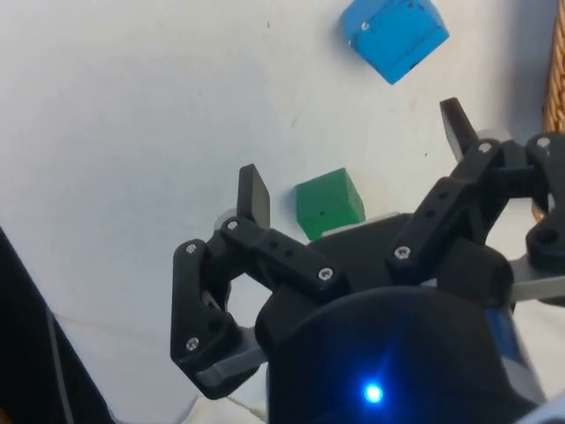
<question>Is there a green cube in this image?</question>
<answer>Yes</answer>
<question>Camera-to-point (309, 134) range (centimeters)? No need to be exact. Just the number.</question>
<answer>47</answer>
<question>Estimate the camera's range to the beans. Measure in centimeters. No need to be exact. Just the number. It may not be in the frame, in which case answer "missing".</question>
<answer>missing</answer>
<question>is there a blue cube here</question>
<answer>Yes</answer>
